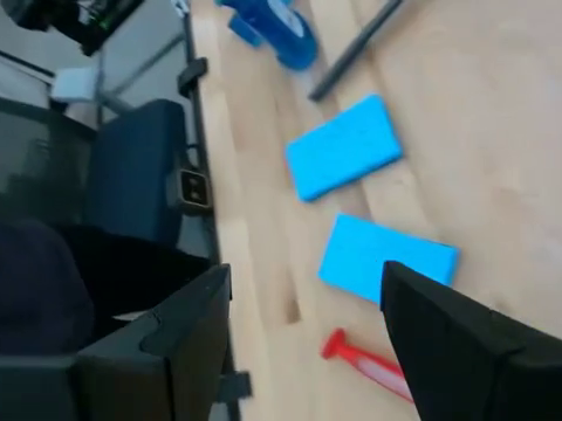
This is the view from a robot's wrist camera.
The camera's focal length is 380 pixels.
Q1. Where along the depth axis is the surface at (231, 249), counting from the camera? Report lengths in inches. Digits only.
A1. 17.2

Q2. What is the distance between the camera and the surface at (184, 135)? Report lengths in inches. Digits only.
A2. 41.5

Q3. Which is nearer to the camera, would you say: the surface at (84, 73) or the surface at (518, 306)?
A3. surface at (518, 306)

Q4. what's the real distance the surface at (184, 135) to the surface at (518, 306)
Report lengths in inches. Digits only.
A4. 37.0

